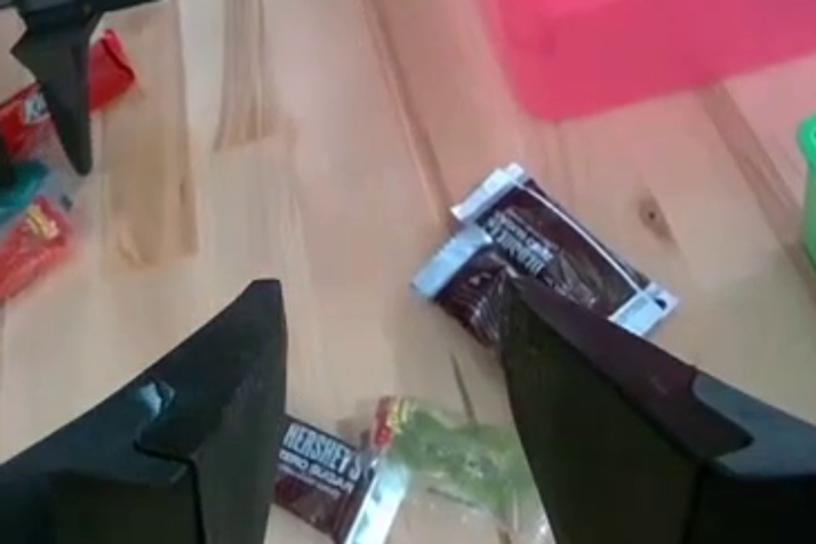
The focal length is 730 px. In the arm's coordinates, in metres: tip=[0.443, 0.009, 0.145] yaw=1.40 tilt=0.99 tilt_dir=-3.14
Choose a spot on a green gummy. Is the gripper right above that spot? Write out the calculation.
Green gummy: at (463, 460)
Spot straight below the gripper: (494, 514)
Gap right in the picture ≈ -0.008 m
Gap up in the picture ≈ 0.016 m
Picture right, in the arm's axes = (cos(yaw), sin(yaw)) = (cos(1.40), sin(1.40)) = (0.170, 0.985)
Picture up, in the arm's axes = (-sin(yaw), cos(yaw)) = (-0.985, 0.170)
Move = gap right × picture right + gap up × picture up = -0.008 × (0.170, 0.985) + 0.016 × (-0.985, 0.170) = (-0.017, -0.005) m
New position = tip + move = (0.443, 0.009) + (-0.017, -0.005) = (0.426, 0.004) m
Length of the move = √((-0.017)² + (-0.005)²) = 0.018 m
Lined up (within 0.02 m)? 0.018 < 0.02, so yes
